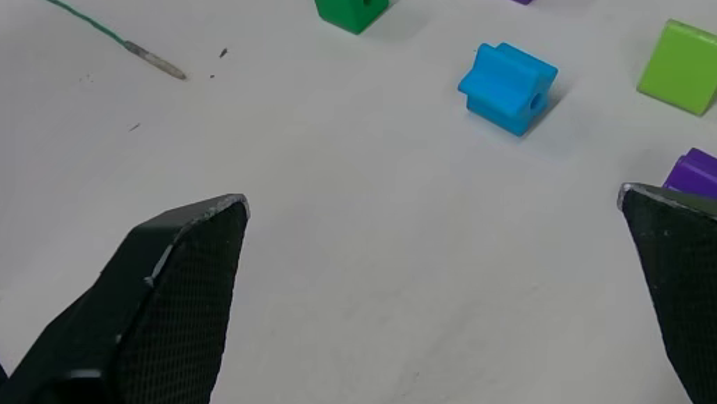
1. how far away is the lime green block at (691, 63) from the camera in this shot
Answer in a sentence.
It's 22.6 centimetres away.
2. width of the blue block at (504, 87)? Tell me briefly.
3.6 centimetres wide.
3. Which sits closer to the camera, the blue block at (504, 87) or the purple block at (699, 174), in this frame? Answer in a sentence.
The purple block is closest.
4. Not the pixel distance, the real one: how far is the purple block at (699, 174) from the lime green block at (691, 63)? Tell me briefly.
Approximately 6.5 centimetres.
